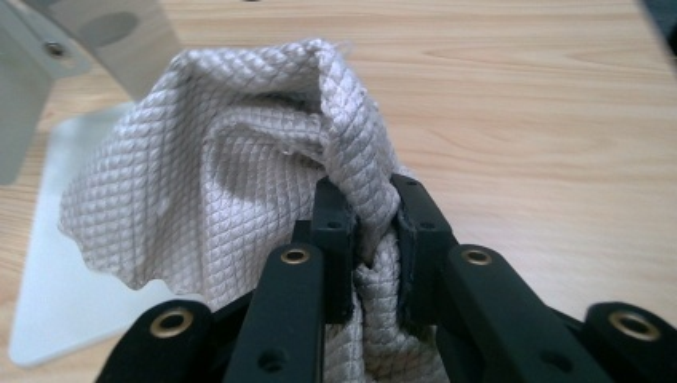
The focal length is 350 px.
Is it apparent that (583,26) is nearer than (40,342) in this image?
No

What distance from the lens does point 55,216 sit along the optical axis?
0.16 metres

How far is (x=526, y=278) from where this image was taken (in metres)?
0.12

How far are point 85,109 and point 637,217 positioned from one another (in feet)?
0.93

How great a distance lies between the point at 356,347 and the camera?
80 mm

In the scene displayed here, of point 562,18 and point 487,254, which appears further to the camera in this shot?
point 562,18

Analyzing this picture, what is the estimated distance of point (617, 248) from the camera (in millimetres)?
126

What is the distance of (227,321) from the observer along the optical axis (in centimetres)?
6.6

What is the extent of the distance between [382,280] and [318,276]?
0.02 m

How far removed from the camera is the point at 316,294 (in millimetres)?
60

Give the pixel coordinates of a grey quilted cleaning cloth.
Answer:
(241, 168)

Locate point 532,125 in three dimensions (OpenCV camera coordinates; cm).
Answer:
(9.1, -3.1, 16.2)

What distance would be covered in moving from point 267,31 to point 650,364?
0.24 meters

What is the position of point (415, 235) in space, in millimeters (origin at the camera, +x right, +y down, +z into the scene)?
(17, 10, 76)

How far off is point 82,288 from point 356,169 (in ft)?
0.42

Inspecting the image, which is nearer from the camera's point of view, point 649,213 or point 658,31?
point 649,213

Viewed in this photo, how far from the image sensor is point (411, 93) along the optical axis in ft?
0.60

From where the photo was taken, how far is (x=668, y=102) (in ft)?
0.53
